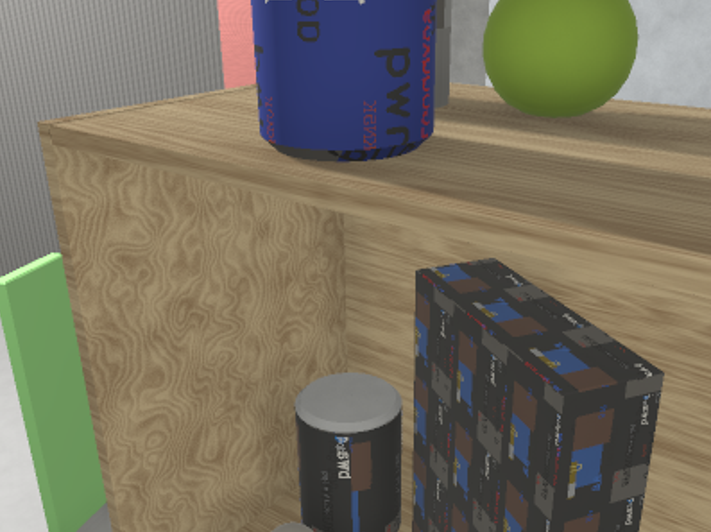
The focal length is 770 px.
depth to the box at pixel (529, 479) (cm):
36.9
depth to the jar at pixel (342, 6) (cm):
27.9
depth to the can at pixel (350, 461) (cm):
50.4
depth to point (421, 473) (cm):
50.8
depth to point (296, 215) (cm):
54.0
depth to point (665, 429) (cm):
46.4
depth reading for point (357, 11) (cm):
28.0
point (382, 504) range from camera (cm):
52.6
